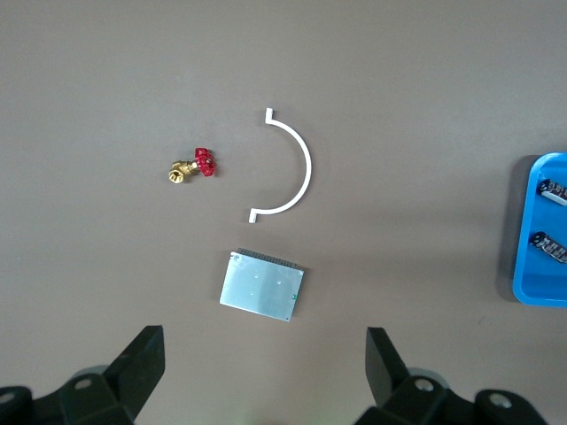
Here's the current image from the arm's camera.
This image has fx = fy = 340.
Teleop here, how wide is the grey box so I can set the jaws, in cm? Tell me briefly.
Something like 12.9 centimeters.
